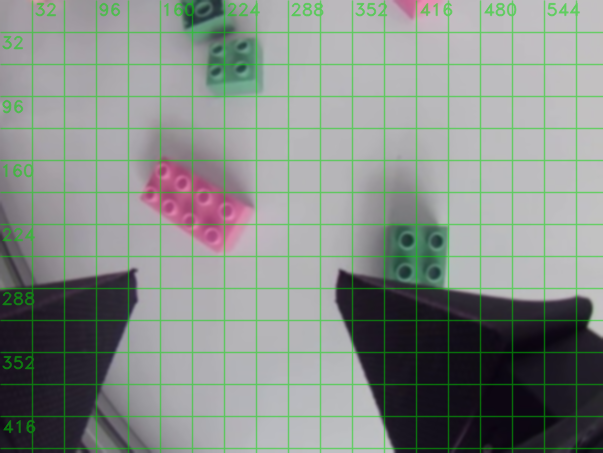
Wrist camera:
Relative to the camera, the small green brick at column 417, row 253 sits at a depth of 170 mm.
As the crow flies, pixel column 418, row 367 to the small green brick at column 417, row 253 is 101 mm.
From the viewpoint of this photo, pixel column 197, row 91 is 210 mm away.
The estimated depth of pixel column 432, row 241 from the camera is 170 mm.
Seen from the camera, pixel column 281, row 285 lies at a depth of 199 mm.
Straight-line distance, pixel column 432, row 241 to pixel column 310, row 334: 86 mm.
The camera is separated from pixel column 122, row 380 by 212 mm.
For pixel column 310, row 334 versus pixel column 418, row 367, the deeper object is pixel column 310, row 334.
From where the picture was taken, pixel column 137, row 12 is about 221 mm away.
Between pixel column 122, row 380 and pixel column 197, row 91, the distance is 218 mm.
